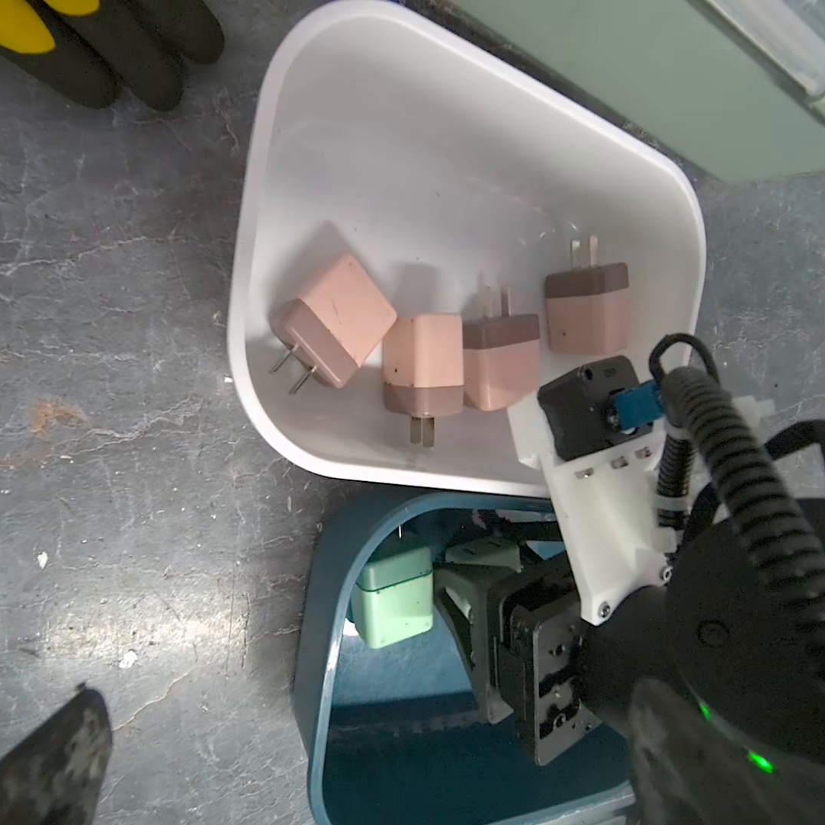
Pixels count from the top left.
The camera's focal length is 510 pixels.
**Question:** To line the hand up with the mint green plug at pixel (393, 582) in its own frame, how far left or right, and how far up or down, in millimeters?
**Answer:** The sideways and vertical offset from the gripper's axis to the mint green plug at pixel (393, 582) is 18 mm right and 93 mm down.

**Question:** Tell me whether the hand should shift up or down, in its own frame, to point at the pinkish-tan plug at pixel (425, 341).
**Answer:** To aim directly at the pinkish-tan plug at pixel (425, 341), the end effector must shift, in its own frame, up.

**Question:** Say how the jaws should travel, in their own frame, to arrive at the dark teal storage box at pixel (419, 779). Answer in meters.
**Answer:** Move the gripper 0.032 m right, 0.187 m down and 0.108 m forward.

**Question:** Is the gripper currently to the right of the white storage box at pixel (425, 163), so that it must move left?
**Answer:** no

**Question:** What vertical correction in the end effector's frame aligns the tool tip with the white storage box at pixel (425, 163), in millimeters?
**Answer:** The gripper's vertical error to the white storage box at pixel (425, 163), expressed in its own frame, is 91 mm up.

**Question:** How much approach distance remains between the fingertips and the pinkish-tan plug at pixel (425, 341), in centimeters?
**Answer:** 17.4 cm or so.

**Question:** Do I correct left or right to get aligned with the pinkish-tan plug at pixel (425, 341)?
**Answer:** The pinkish-tan plug at pixel (425, 341)? right.

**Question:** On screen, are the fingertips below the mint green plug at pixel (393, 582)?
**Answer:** Yes.

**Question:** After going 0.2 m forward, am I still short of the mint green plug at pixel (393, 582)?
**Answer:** no

